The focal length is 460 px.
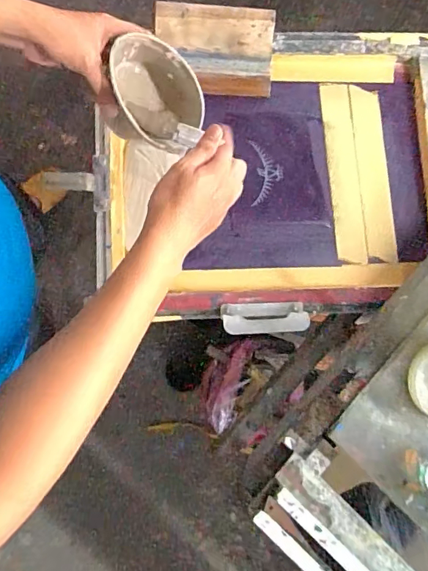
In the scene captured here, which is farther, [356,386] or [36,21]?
[356,386]

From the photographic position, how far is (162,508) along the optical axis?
1326 millimetres

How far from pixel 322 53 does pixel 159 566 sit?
4.382 feet

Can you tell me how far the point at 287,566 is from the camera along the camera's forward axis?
1328 millimetres

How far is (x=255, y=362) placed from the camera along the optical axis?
114.2cm

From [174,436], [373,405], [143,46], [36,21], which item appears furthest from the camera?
[174,436]

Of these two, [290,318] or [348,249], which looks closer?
[290,318]

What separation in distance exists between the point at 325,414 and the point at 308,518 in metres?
0.12

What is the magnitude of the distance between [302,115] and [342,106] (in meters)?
0.07

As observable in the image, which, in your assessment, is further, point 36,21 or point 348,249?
point 348,249

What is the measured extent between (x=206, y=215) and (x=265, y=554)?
48.54 inches

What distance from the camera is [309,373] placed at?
671mm

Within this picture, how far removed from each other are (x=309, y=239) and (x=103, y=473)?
37.35 inches

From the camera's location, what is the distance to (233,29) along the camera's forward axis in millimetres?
656

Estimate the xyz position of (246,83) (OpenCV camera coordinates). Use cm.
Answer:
(5.1, -31.3, 69.4)

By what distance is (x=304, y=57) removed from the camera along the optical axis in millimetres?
707

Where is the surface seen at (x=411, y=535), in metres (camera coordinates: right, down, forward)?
(0.392, 0.494, 0.961)

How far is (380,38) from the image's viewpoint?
0.71 meters

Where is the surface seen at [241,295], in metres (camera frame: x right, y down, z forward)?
(0.039, 0.013, 0.658)

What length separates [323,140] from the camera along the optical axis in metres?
0.71

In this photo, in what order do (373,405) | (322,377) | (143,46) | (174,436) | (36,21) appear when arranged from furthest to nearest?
(174,436)
(322,377)
(373,405)
(143,46)
(36,21)

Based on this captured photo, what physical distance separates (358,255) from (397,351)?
0.17m

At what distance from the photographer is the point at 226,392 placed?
3.702 feet
